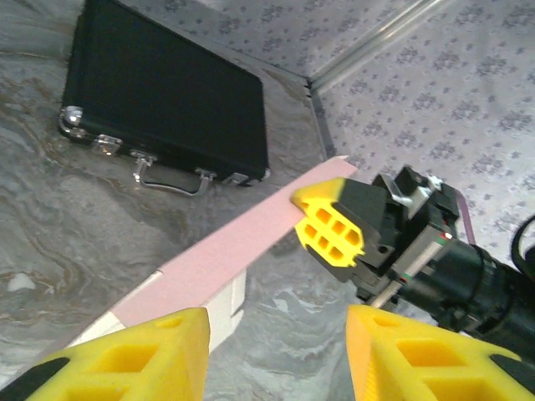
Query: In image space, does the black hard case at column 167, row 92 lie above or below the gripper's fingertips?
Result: Above
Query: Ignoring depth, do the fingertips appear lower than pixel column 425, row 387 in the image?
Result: No
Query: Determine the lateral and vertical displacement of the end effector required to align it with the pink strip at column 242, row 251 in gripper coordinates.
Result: Left by 0.7 inches; down by 1.4 inches
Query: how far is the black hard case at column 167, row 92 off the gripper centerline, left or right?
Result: Left by 5.9 inches
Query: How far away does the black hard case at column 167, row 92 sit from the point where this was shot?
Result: 17.8 inches
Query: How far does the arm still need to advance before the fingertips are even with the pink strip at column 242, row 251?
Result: 3.6 inches
